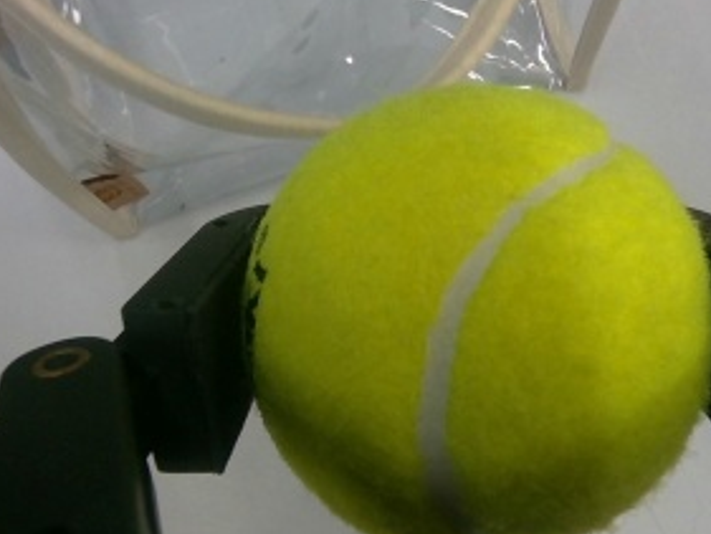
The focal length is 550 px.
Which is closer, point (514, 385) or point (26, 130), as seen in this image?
point (514, 385)

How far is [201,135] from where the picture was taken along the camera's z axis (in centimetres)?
29.3

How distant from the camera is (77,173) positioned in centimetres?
23.9

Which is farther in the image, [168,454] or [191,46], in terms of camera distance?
[191,46]

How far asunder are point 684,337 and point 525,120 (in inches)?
1.35

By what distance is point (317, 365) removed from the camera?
6.8 cm

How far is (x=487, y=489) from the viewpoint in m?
0.062

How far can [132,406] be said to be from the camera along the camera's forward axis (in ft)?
0.228

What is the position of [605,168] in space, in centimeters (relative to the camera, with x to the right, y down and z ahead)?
(3.2, -1.2, 6.6)

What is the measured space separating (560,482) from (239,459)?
0.252 m

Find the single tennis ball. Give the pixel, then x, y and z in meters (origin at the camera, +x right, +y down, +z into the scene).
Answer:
(482, 317), at (0.014, 0.006, 0.060)

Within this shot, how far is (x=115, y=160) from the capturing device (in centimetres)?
24.6

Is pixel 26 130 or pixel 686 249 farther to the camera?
pixel 26 130

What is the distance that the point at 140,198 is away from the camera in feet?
0.893

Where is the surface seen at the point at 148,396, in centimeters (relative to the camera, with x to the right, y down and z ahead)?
(-2.7, 1.7, 7.8)

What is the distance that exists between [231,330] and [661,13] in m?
0.285

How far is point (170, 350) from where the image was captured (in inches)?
2.93
